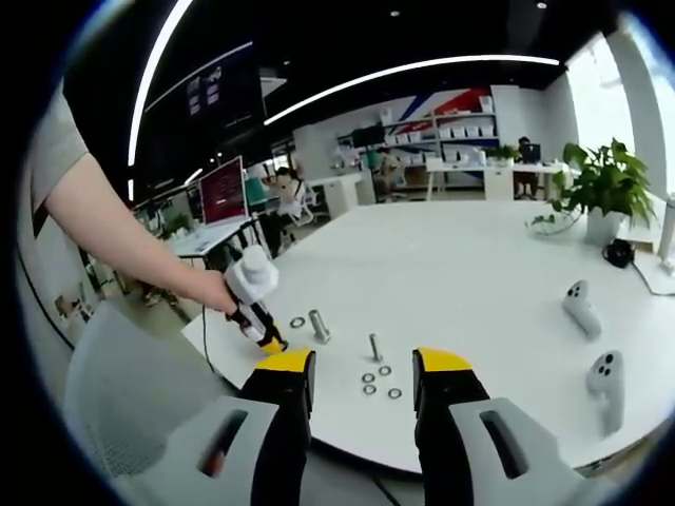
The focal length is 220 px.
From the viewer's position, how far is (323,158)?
19.660 feet

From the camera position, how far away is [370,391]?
0.276 metres

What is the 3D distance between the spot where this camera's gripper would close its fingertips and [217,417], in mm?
99

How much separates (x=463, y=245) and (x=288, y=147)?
21.862ft

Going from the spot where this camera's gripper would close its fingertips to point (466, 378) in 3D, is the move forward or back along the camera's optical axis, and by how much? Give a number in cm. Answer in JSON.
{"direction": "back", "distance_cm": 5.6}

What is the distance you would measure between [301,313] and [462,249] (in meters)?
0.477

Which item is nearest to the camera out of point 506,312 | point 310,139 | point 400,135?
point 506,312

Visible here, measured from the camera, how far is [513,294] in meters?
0.377

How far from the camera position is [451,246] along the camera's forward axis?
2.094 ft

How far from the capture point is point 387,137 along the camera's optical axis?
5.175 meters

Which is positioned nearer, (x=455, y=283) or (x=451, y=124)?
(x=455, y=283)

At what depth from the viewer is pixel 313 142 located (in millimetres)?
5898

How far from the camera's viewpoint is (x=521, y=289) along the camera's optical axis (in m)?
0.379

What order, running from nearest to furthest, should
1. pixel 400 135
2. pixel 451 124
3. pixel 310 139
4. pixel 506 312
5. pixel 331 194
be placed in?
pixel 506 312
pixel 331 194
pixel 451 124
pixel 400 135
pixel 310 139

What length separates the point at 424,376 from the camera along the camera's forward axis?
80 millimetres

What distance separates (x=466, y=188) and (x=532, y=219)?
444.4 centimetres

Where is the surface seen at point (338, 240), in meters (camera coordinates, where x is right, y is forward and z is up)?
(-0.067, 0.880, 0.047)

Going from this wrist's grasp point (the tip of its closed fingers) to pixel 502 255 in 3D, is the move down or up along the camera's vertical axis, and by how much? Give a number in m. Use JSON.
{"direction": "up", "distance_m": 0.047}

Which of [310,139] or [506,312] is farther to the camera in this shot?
[310,139]

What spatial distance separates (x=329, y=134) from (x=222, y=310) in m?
6.445

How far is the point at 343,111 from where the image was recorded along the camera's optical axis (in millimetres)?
5117

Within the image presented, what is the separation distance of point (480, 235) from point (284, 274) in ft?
2.171

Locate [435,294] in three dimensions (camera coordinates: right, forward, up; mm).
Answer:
(171, 451, -90)

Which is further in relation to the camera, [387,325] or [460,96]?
[460,96]

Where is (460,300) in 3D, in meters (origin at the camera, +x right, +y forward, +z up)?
(0.213, 0.410, -0.098)

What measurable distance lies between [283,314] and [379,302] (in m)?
0.227

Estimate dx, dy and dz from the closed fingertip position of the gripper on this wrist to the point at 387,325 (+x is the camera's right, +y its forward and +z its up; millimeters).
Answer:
(50, 274, -81)
